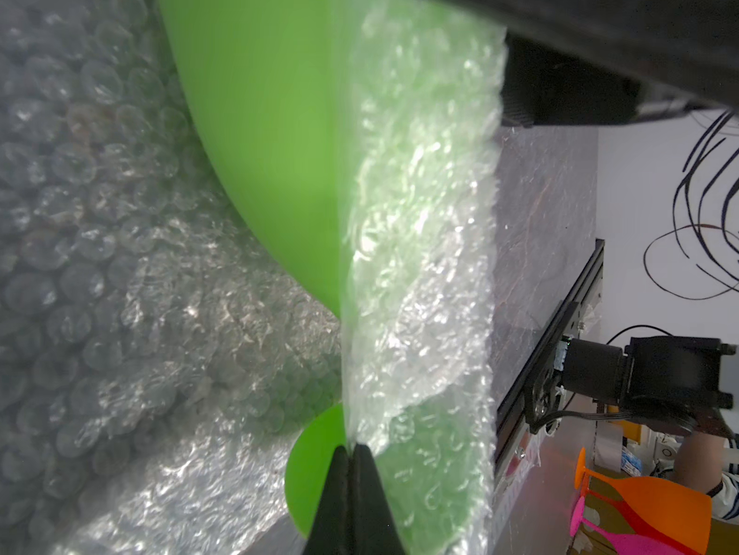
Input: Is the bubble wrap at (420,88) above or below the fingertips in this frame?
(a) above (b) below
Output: a
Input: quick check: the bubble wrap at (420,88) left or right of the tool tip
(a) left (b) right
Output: b
